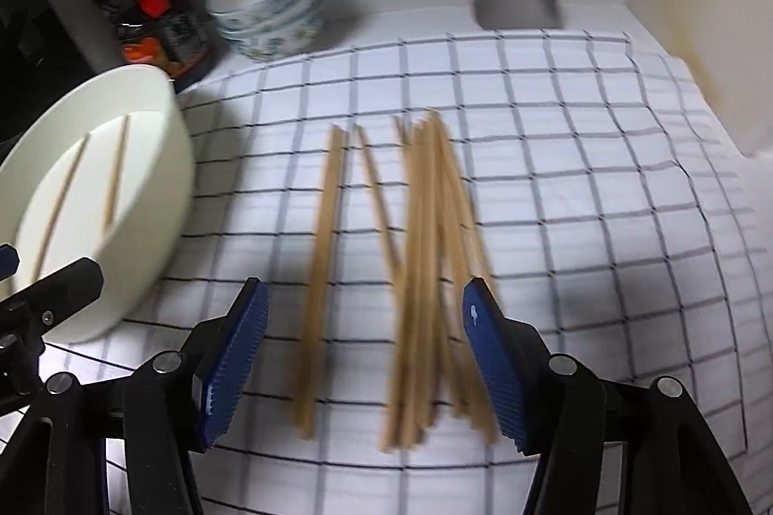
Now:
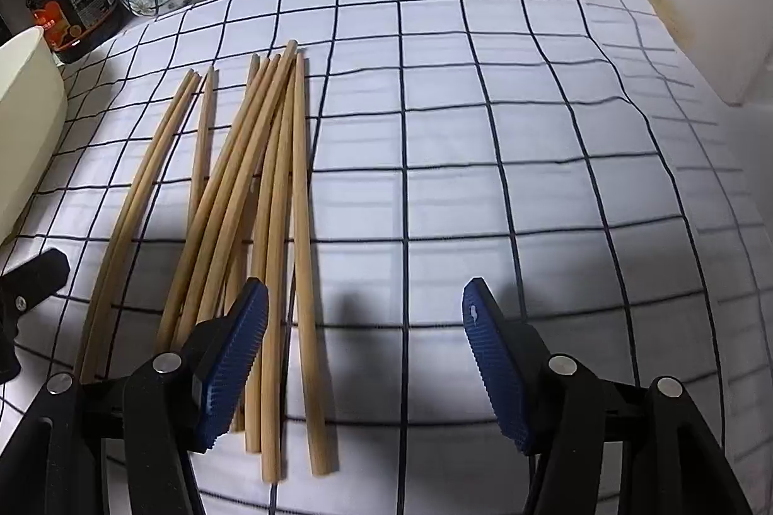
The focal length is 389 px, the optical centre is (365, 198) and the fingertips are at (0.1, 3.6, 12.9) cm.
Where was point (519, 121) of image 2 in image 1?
[608, 184]
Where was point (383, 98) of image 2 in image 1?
[512, 164]
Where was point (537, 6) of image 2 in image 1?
[610, 79]
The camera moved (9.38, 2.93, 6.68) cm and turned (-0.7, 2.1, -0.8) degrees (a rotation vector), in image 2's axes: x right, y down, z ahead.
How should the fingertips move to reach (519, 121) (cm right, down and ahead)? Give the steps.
In image 1: (608, 184)
Lens distortion: too large to triangulate
Depth ≈ 19.3 cm
Right of the camera ≈ 8.2 cm
Down from the camera ≈ -4.1 cm
From the fingertips = (right, down, depth) − fingertips = (8.2, -4.1, 19.3) − (0.1, 3.6, 12.9) = (8.1, -7.7, 6.4) cm
Between the fingers? no
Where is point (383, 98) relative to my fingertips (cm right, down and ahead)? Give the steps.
In image 1: (512, 164)
Lens distortion: too large to triangulate
Depth ≈ 21.9 cm
Right of the camera ≈ 1.0 cm
Down from the camera ≈ -5.8 cm
From the fingertips = (right, down, depth) − fingertips = (1.0, -5.8, 21.9) − (0.1, 3.6, 12.9) = (0.9, -9.4, 9.0) cm
Between the fingers? no
